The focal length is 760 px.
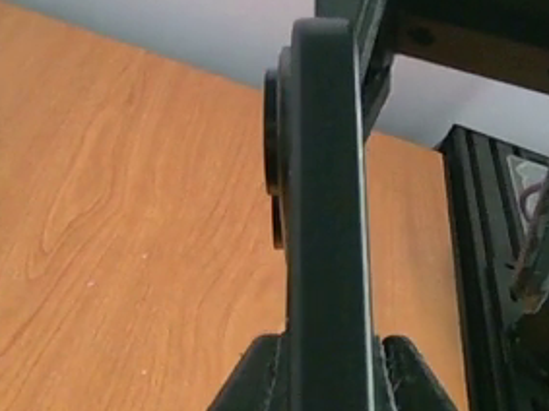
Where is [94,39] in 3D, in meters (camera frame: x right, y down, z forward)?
(-0.178, -0.165, 0.747)

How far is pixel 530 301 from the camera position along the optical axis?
15.1 cm

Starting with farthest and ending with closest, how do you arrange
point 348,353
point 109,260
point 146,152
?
point 146,152 > point 109,260 > point 348,353

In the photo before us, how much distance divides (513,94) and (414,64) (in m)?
0.117

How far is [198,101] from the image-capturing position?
72.7cm

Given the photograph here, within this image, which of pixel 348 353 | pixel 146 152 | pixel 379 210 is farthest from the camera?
pixel 379 210

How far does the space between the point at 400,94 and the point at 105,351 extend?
0.463 meters

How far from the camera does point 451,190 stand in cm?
76.7

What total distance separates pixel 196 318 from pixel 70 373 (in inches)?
3.71

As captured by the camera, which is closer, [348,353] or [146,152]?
[348,353]

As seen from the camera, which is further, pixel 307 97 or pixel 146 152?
pixel 146 152

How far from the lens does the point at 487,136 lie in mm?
845

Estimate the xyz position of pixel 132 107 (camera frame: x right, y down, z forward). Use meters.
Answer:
(-0.127, -0.089, 0.686)

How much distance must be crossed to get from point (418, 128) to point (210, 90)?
251 millimetres

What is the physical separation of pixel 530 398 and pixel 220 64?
463mm

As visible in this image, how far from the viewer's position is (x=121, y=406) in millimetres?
473

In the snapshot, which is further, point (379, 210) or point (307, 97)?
point (379, 210)

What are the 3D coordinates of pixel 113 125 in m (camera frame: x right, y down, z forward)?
(-0.138, -0.070, 0.659)

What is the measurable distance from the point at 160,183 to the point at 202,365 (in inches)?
6.81

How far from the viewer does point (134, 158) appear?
25.13 inches

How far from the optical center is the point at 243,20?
0.788 meters

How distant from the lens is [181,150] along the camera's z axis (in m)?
0.663

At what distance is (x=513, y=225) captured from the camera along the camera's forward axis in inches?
28.77
